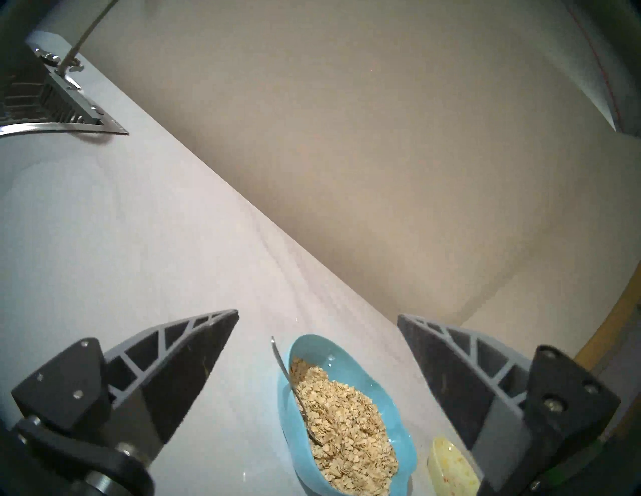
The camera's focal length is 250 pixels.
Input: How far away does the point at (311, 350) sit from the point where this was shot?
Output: 14.0in
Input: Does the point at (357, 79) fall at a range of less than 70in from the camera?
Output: yes
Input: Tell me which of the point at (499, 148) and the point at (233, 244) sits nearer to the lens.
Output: the point at (233, 244)
